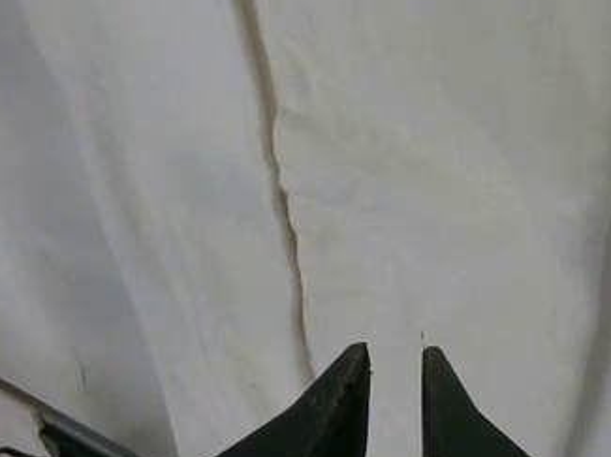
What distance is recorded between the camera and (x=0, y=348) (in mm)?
655

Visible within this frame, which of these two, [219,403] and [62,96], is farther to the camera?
[219,403]

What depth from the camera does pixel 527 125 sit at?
181 mm

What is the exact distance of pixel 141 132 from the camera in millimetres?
318

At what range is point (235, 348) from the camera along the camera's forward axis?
0.35m

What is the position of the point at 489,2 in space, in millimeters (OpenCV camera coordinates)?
(44, -54, 174)

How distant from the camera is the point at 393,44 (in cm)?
20.0

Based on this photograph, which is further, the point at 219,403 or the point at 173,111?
the point at 219,403

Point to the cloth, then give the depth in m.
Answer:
(444,102), 0.197 m

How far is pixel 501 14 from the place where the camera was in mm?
173

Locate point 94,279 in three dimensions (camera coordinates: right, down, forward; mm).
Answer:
(-115, 29, 433)

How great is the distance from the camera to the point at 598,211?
0.18m

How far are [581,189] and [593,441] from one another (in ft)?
0.28

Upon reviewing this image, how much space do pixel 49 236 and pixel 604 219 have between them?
34.8 cm

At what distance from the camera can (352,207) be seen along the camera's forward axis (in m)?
0.24

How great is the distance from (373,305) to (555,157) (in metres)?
0.10

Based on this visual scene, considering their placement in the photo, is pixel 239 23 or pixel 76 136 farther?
pixel 76 136

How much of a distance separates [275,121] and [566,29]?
0.11 meters
